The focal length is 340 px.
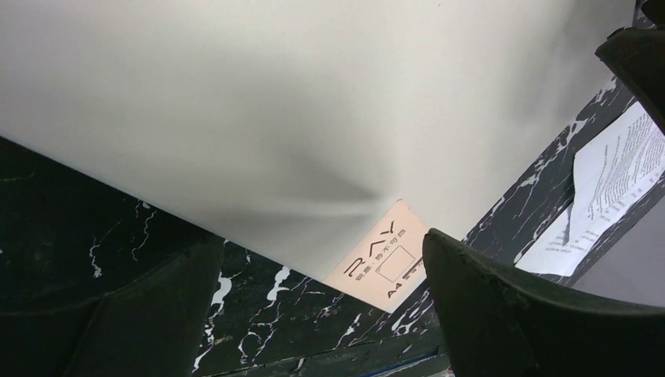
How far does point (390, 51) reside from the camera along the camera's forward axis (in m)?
0.121

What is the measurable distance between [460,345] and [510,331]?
3.3 centimetres

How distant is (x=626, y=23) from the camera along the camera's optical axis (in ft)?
0.659

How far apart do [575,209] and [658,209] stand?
16.05 inches

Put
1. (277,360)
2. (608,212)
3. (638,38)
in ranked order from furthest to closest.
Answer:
1. (608,212)
2. (277,360)
3. (638,38)

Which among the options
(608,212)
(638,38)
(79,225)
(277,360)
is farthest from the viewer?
(608,212)

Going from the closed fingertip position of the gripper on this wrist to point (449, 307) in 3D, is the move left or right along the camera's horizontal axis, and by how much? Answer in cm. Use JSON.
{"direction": "right", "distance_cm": 4.5}

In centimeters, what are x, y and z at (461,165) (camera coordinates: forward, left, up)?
(18.8, -7.5, 1.5)

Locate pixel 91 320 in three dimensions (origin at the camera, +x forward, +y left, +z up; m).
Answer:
(0.067, 0.047, -0.025)

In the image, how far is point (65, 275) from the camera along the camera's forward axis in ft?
0.411

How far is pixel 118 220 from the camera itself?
0.123 m

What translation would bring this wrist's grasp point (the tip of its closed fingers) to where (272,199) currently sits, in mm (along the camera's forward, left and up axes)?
(-19, 18, 15)

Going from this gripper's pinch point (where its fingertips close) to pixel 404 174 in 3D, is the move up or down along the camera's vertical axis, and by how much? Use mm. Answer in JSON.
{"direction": "up", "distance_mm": 26}

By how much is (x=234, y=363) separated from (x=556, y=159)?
286mm

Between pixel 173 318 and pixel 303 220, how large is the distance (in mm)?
62

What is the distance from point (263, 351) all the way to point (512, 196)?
0.738 ft

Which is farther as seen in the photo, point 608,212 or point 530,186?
point 608,212

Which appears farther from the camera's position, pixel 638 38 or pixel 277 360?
pixel 277 360

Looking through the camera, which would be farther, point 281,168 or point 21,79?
point 281,168

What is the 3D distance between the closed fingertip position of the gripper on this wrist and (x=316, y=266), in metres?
0.024

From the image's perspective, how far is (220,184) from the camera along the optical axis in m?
0.116

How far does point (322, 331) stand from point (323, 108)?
0.620 ft

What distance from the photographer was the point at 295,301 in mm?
211

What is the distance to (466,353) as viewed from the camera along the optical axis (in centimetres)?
10.2

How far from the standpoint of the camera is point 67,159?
0.090m

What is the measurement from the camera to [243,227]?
0.131m

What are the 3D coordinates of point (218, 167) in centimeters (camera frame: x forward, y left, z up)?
(11.3, 3.6, 0.8)
